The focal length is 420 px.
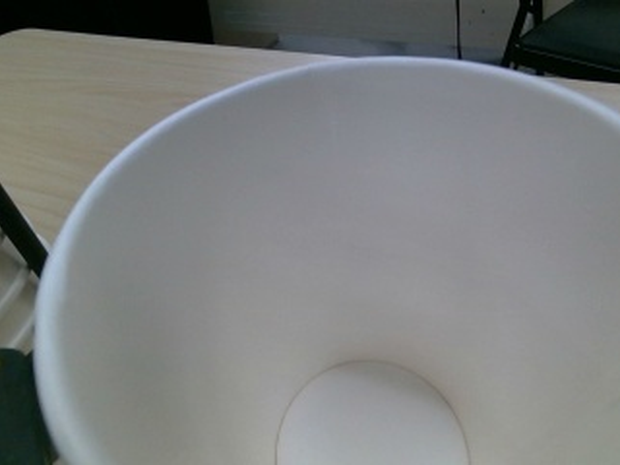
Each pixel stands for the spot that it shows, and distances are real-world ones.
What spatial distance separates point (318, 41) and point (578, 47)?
3.072ft

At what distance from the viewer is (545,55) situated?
2.849 ft

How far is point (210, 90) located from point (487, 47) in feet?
4.131

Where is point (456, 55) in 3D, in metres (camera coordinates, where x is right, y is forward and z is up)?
(0.480, 1.371, 0.583)

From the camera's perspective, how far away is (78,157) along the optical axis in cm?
28.2

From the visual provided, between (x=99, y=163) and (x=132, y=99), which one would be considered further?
(x=132, y=99)

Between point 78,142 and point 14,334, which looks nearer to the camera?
point 14,334

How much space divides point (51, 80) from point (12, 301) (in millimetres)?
343

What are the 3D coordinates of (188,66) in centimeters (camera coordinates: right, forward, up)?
(-10.8, 37.5, 14.8)

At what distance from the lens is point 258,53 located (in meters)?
0.381

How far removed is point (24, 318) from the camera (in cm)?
13.3

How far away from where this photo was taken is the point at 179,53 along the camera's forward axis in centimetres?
40.2

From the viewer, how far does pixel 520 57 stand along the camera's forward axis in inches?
35.95

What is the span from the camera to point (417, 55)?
1.429 metres

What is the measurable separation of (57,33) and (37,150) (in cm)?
28.9

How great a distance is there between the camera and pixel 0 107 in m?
0.359

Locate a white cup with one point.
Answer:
(390,270)
